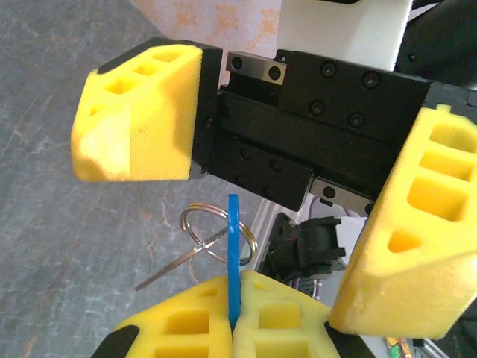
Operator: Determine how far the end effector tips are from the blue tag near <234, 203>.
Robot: around 0.040 meters
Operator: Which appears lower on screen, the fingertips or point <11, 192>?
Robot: the fingertips
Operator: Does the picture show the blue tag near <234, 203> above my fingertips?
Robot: yes
